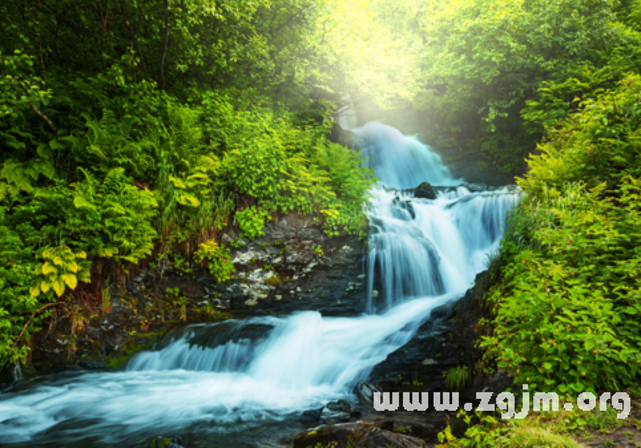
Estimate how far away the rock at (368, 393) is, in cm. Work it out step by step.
Endpoints: (356, 388), (373, 399)
True size ≈ 30.1 cm
Size in the image = sqrt((373 - 356)^2 + (399 - 388)^2) = 20 px
Focal length ≈ 330 px
Depth = focal length * true size / size in the image = 330 * 30.1 / 20 = 496.6 cm
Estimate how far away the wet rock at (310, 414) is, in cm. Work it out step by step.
Endpoints: (299, 420), (324, 406)
True size ≈ 36.1 cm
Size in the image = sqrt((324 - 299)^2 + (420 - 406)^2) = 29 px
Depth = focal length * true size / size in the image = 330 * 36.1 / 29 = 410.8 cm
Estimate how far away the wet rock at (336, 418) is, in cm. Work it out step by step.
Endpoints: (320, 418), (349, 417)
True size ≈ 36.7 cm
Size in the image = sqrt((349 - 320)^2 + (418 - 417)^2) = 29 px
Depth = focal length * true size / size in the image = 330 * 36.7 / 29 = 417.6 cm
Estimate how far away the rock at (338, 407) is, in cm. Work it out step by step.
Endpoints: (325, 405), (351, 409)
True size ≈ 35.2 cm
Size in the image = sqrt((351 - 325)^2 + (409 - 405)^2) = 26 px
Depth = focal length * true size / size in the image = 330 * 35.2 / 26 = 446.8 cm
